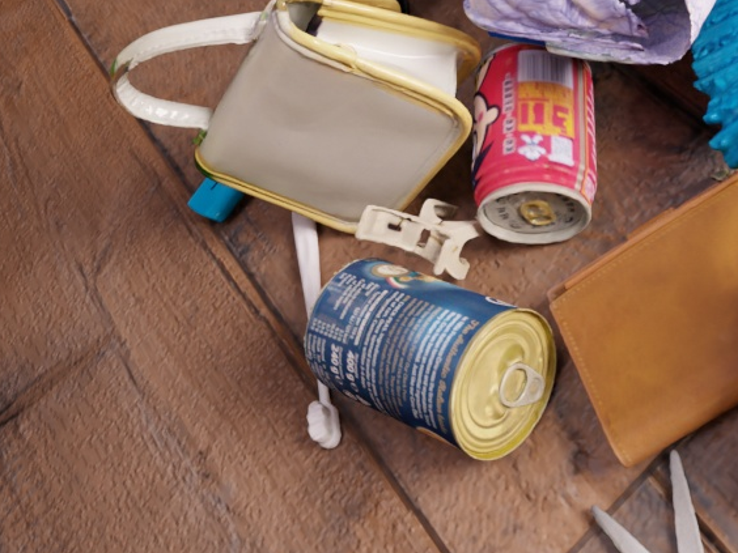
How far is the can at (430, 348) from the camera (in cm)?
61.1
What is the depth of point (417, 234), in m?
0.61
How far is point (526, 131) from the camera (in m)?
0.62
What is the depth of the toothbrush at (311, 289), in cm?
70.8
